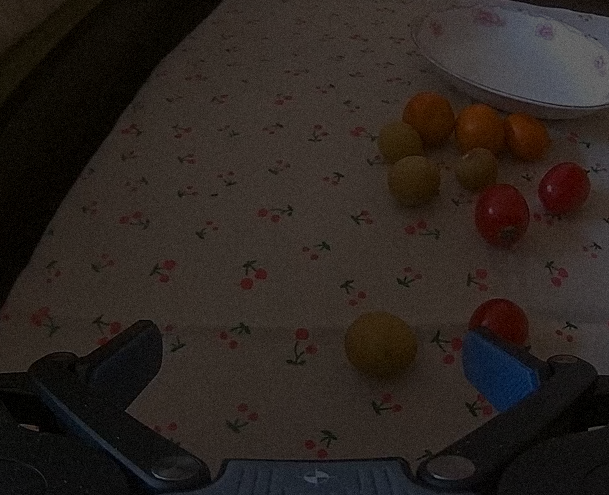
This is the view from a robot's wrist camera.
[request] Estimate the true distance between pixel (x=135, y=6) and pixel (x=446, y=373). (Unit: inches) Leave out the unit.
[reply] 15.2
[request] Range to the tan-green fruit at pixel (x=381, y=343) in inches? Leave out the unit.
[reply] 7.1
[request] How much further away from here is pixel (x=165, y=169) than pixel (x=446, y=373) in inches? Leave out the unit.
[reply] 3.4
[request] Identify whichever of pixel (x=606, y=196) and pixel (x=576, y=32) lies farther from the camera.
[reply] pixel (x=576, y=32)
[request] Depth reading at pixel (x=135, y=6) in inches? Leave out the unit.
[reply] 14.3
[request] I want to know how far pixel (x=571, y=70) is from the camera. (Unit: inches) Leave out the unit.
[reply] 13.2
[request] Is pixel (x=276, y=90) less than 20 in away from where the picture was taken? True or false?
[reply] true
